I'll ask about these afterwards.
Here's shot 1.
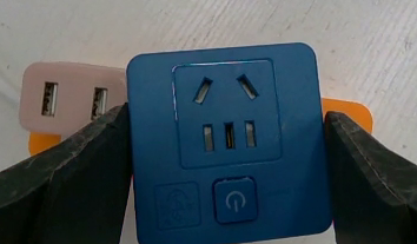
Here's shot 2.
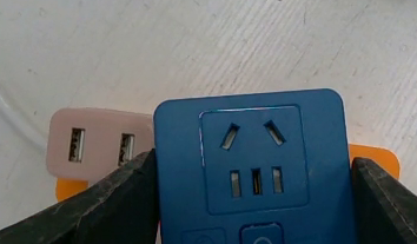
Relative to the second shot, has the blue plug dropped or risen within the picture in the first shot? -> risen
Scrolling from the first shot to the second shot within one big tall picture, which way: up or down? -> up
